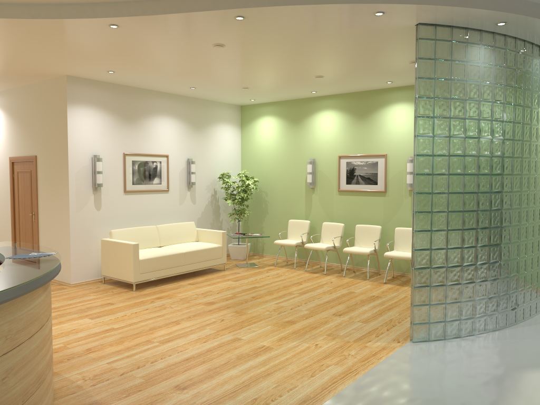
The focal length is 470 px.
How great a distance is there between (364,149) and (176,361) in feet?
18.3

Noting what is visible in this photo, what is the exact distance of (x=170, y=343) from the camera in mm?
4991

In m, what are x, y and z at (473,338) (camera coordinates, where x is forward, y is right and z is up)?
(5.15, 2.25, -1.50)

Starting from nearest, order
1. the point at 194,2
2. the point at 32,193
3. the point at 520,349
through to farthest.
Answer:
the point at 194,2, the point at 520,349, the point at 32,193

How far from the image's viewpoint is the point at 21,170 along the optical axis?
8.40 m

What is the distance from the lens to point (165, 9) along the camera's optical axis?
4548 millimetres

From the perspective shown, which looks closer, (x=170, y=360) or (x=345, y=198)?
(x=170, y=360)

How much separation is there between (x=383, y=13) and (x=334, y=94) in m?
4.52

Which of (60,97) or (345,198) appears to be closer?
(60,97)

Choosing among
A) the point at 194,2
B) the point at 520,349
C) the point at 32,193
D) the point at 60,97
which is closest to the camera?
the point at 194,2

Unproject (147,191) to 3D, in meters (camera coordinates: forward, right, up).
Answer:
(8.58, -2.24, 0.21)

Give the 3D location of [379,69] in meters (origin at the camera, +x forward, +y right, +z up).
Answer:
(6.93, 1.62, 1.96)

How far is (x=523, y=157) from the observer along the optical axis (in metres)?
5.53

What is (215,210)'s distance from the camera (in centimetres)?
1001

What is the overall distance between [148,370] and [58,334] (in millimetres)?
1599

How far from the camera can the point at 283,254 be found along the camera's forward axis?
32.7 ft

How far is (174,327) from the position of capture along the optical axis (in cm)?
551

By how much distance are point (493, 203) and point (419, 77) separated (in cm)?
167

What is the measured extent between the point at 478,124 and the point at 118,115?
575cm

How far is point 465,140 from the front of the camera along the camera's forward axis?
16.5ft

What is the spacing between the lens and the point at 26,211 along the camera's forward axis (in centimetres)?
836

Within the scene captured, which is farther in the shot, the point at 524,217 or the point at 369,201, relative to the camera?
the point at 369,201

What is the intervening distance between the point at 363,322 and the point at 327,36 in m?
3.39
